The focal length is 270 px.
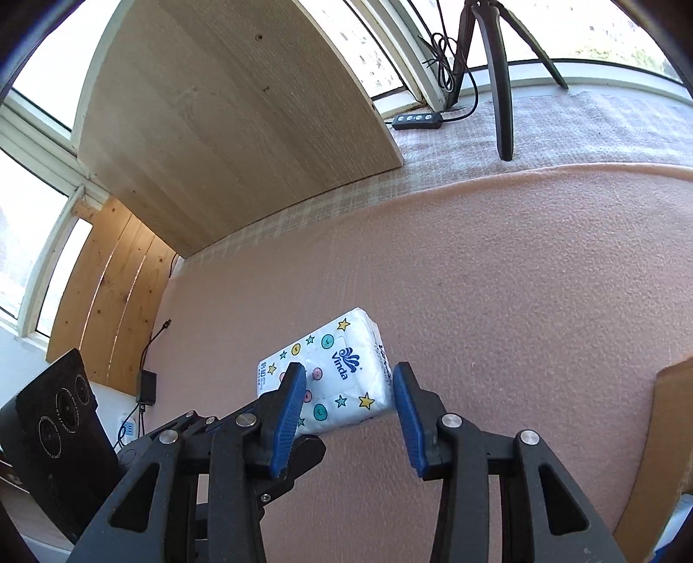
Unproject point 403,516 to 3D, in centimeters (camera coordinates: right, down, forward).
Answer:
(3.7, 14.6, 13.3)

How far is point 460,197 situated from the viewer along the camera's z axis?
0.672 ft

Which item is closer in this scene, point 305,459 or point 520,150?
point 305,459

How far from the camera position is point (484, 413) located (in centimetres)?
13.8

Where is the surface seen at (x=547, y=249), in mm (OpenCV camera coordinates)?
(141, -36, 148)

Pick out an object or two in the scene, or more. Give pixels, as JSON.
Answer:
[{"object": "cable switch", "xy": [418, 119]}]

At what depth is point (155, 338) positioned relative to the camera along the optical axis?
1.662 feet

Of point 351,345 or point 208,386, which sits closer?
point 351,345

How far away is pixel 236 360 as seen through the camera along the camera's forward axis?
291 millimetres

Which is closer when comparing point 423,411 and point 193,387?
point 423,411

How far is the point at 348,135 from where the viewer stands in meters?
0.243

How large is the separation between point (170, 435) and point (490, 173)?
279 mm

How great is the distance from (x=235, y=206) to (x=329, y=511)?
0.411 metres

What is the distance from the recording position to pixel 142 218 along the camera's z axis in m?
0.446

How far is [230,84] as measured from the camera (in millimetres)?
198

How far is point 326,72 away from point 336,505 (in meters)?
0.372

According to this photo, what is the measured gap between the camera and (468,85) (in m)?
0.242

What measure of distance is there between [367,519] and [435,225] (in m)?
0.237
